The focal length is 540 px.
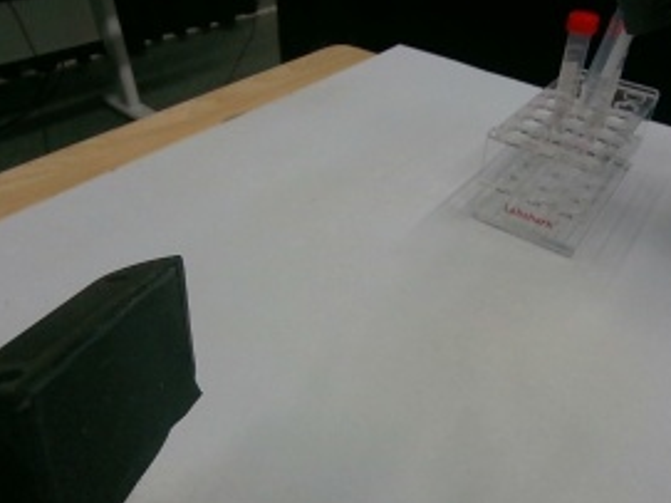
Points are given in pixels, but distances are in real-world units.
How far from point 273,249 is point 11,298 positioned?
156 mm

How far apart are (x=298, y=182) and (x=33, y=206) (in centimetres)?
19.0

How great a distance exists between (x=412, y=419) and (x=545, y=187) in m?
0.224

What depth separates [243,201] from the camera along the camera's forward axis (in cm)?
41.9

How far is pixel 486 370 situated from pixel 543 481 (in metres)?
0.067

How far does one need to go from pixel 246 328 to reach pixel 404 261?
0.114m

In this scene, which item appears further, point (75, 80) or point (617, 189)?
point (75, 80)

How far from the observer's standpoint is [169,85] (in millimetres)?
2074

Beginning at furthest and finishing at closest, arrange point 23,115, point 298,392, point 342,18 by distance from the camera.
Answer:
point 23,115
point 342,18
point 298,392

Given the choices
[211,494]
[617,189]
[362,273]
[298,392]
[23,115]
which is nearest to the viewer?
[211,494]

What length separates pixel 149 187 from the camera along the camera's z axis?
1.426 ft

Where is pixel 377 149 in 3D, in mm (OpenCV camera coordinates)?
(39, -90, 479)

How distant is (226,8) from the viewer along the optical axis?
2.505 meters

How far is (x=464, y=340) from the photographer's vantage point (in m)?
0.307

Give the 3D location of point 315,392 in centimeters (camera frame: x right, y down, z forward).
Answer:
(-1.0, 7.4, 28.4)

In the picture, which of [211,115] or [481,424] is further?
[211,115]

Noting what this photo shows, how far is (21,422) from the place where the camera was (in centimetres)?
6.1

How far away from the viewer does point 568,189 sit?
15.28 inches

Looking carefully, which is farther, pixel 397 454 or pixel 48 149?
pixel 48 149

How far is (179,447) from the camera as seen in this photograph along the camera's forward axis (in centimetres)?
26.2

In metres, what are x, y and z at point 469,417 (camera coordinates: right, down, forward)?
(0.069, 0.085, 0.268)

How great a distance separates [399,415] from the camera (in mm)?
271

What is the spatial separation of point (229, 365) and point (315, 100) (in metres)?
0.338
